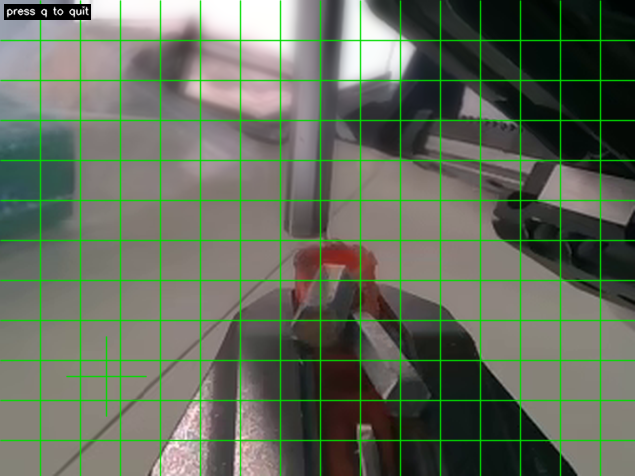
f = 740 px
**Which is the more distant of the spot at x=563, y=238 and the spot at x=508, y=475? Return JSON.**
{"value": "spot at x=563, y=238"}

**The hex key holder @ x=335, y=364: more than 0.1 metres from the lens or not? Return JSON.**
{"value": false}

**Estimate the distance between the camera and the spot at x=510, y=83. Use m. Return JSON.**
{"value_m": 0.091}

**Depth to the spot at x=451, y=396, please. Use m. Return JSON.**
{"value_m": 0.072}

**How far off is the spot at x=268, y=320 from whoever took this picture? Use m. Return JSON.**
{"value_m": 0.084}

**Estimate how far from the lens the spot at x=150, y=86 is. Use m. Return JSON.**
{"value_m": 0.615}

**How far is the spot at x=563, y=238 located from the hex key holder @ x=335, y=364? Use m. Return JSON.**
{"value_m": 0.050}

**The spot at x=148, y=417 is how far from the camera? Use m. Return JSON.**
{"value_m": 0.347}

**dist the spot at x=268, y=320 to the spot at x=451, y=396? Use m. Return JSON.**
{"value_m": 0.023}

